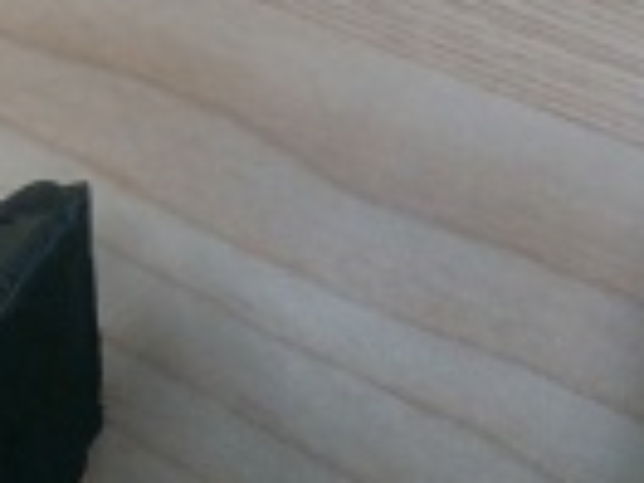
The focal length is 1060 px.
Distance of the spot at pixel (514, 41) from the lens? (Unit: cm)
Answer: around 12.8 cm
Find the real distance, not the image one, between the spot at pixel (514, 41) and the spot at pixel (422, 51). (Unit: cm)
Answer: around 1.1 cm
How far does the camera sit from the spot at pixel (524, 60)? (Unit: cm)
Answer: around 12.7 cm
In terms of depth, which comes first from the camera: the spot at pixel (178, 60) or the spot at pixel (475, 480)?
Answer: the spot at pixel (475, 480)
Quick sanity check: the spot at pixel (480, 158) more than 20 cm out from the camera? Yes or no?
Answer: no
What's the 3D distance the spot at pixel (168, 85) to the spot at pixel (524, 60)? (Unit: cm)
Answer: around 4.3 cm
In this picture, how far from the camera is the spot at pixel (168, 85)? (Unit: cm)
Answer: around 12.5 cm
